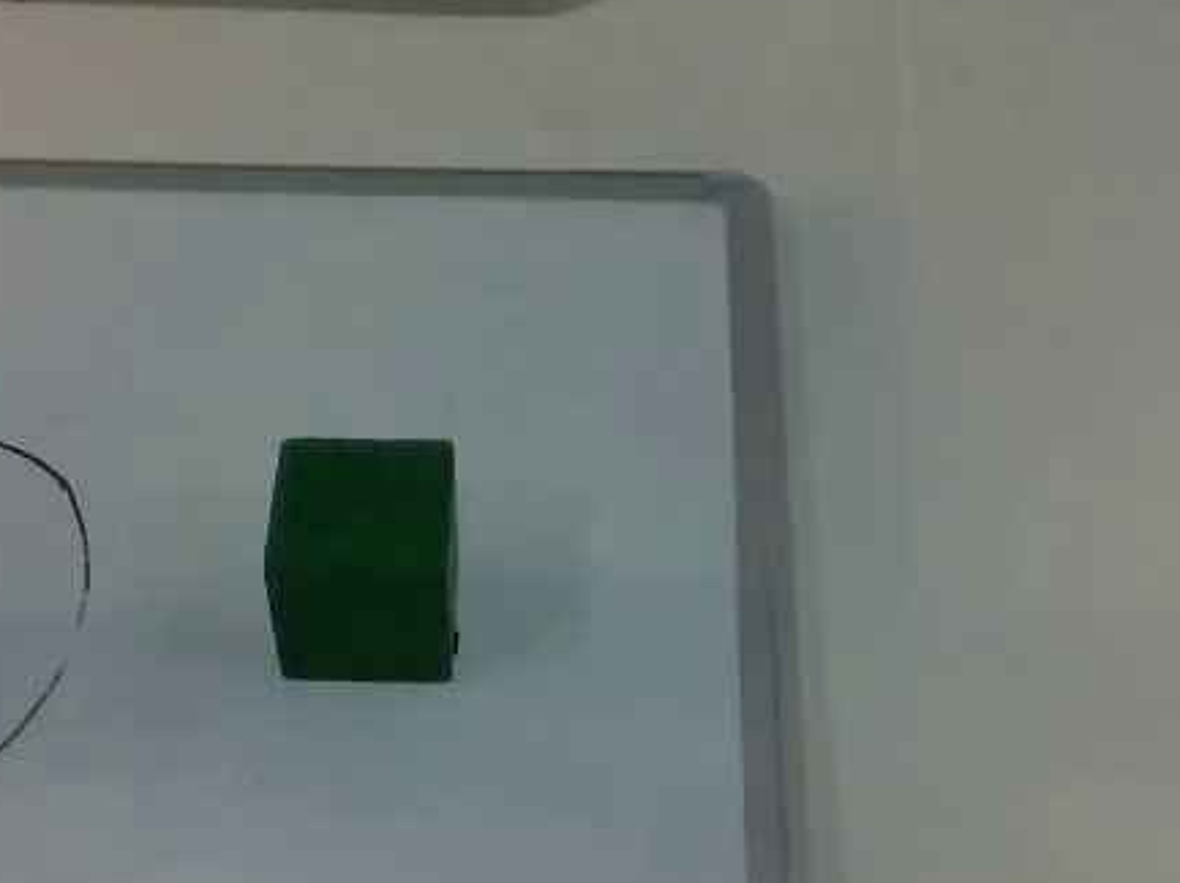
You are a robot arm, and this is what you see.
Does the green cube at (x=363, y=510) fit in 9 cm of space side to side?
Yes.
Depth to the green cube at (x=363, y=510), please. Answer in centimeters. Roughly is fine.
The camera is 44 cm from the green cube at (x=363, y=510).
